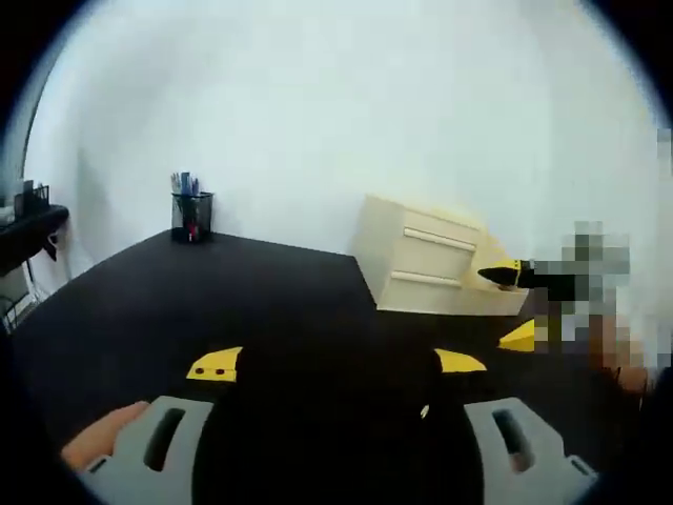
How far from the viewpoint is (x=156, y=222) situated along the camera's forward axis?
431 mm

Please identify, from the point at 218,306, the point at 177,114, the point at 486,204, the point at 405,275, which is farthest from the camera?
the point at 486,204

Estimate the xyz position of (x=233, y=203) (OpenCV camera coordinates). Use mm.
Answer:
(-242, -111, 454)

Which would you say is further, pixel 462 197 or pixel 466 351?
pixel 462 197

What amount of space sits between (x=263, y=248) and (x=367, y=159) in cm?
29.5

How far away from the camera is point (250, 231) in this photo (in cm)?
48.0

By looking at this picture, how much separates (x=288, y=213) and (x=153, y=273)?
311 mm

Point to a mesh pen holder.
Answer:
(190, 217)

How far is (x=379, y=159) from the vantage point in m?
0.461

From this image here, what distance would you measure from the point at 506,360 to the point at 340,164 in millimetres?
472

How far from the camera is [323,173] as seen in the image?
1.504 ft

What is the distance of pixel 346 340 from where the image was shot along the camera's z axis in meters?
0.225

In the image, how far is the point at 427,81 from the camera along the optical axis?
0.403m

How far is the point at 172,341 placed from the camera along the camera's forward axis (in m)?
0.148

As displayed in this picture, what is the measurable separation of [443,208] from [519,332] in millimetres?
434

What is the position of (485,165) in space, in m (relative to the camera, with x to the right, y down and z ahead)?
(0.402, -0.243, 0.491)

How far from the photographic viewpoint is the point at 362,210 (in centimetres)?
49.4

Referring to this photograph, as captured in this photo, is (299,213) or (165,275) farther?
(299,213)

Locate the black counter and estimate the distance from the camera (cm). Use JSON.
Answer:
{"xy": [263, 283], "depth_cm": 30.6}
